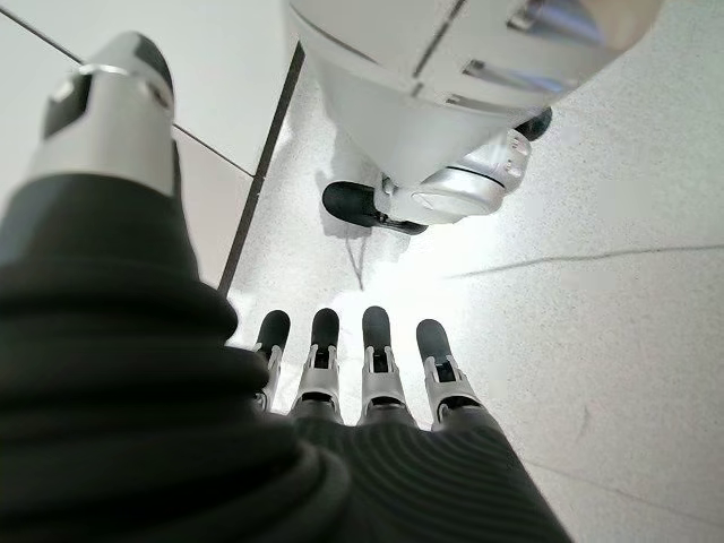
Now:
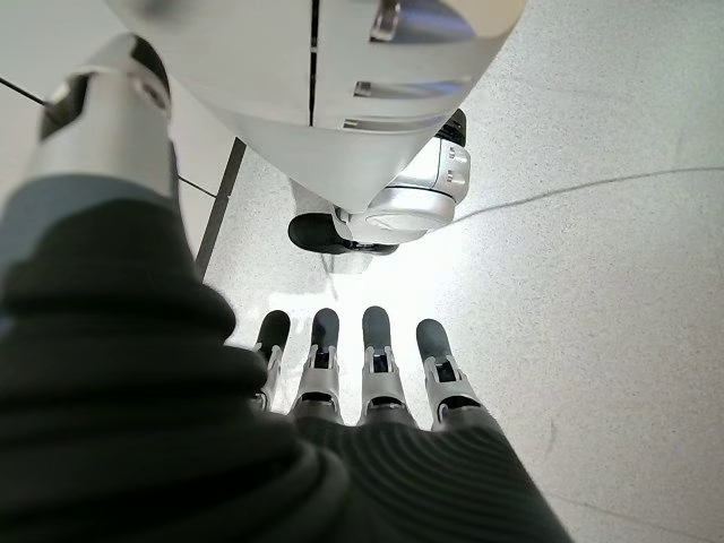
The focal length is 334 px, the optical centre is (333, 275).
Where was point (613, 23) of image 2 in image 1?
out of view
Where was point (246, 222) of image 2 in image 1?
[283, 204]
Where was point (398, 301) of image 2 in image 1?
[430, 282]
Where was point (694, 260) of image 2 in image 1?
out of view
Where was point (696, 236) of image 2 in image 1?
out of view
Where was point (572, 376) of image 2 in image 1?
[610, 362]
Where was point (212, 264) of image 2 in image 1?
[251, 244]
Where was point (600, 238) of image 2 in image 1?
[646, 221]
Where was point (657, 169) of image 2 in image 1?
[710, 149]
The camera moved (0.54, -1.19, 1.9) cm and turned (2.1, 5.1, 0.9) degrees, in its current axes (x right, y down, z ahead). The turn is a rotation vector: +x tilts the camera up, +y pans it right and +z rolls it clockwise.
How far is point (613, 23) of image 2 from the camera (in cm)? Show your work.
In image 1: out of view, so can't triangulate
Depth ~ 56.0 cm
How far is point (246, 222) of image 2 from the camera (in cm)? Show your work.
In image 1: (283, 204)
Lens distortion: small
Corrected for the turn = (283, 204) rotated by (-2.1, -5.1, -0.9) degrees = (252, 217)
Shift in x = 252 - 246 = 6 px, too small to triangulate
Depth ~ 53.8 cm
